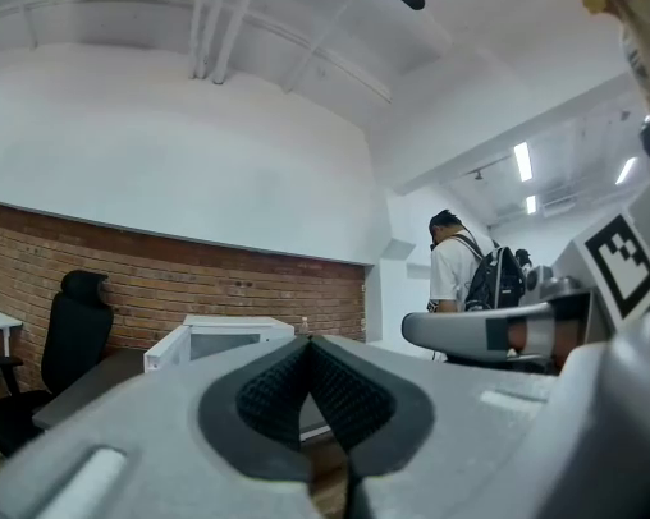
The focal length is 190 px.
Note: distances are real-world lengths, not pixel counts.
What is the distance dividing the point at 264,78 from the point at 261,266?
1842mm

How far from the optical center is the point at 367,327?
172.0cm

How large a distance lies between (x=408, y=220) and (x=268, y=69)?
2.034 meters

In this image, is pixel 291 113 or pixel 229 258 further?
pixel 291 113

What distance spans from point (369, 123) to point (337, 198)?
4.253 ft

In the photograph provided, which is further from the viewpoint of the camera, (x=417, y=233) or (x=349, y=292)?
(x=417, y=233)

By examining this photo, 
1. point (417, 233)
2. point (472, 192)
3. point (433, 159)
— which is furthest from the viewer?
point (472, 192)

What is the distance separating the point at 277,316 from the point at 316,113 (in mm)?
1984

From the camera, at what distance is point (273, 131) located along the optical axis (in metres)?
1.356

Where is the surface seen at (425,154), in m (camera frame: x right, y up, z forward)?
(0.895, 0.908, 1.457)

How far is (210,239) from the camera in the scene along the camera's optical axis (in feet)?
3.288

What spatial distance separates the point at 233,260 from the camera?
1.186 meters

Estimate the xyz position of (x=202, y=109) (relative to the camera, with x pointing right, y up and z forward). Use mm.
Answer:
(-897, 1116, 1026)

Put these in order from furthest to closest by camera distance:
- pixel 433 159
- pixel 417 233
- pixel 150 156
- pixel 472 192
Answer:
1. pixel 472 192
2. pixel 417 233
3. pixel 433 159
4. pixel 150 156

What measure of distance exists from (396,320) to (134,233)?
6.889ft

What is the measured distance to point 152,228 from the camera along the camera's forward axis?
0.817 m

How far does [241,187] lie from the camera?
115.0 centimetres

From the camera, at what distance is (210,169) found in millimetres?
1039

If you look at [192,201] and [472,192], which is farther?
[472,192]

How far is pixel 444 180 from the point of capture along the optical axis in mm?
3080

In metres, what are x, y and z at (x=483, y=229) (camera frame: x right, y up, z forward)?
(4.316, 0.747, 4.458)

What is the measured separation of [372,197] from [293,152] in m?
0.894

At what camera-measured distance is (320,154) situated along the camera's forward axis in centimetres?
160.5
